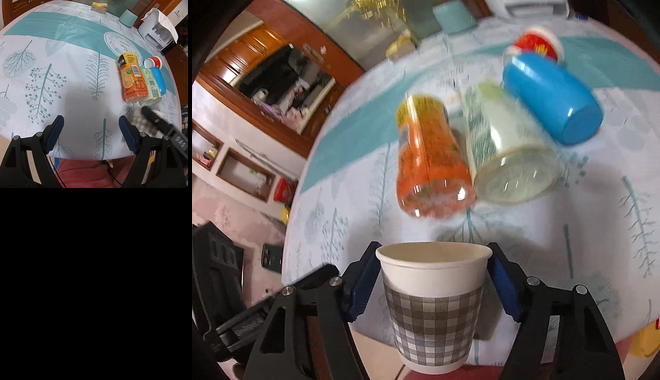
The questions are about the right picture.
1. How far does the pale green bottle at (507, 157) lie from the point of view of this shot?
About 11.6cm.
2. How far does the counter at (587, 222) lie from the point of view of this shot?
About 13.3cm.
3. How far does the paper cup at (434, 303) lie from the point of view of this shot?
About 8.6cm.
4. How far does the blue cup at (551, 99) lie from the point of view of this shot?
About 13.3cm.
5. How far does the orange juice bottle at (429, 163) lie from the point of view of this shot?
About 16.2cm.
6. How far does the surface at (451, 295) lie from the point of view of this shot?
About 8.7cm.
